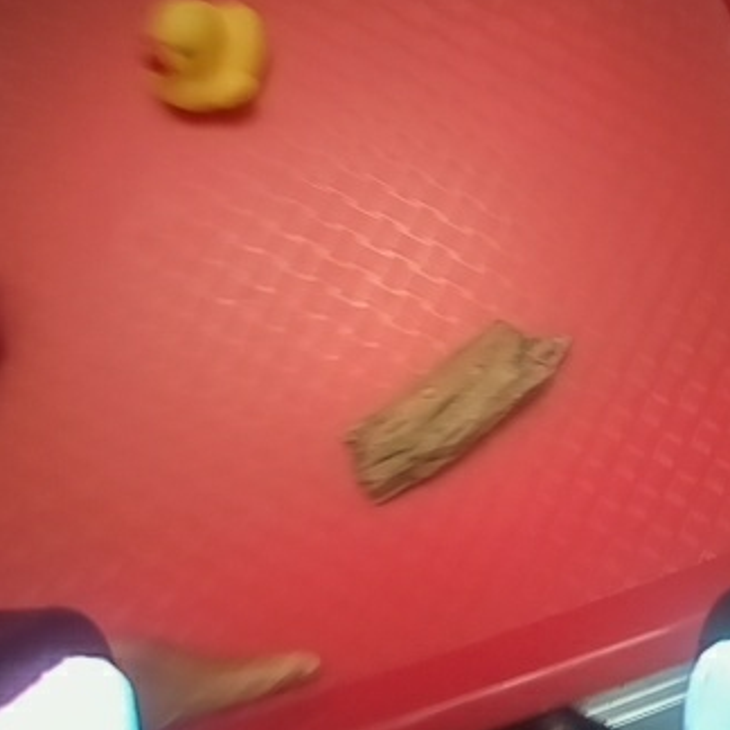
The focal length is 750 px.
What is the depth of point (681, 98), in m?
0.229
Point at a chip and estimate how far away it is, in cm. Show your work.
Position in the image: (456, 413)
Opposite edges: (356, 480), (550, 336)
Span in the image = sqrt((550 - 356)^2 + (480 - 336)^2) = 242 px
True span ≈ 7.0 cm
Depth = focal length * true span / span in the image = 750 * 7.0 / 242 = 21.7 cm
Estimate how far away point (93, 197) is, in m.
0.221
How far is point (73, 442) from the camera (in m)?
0.213
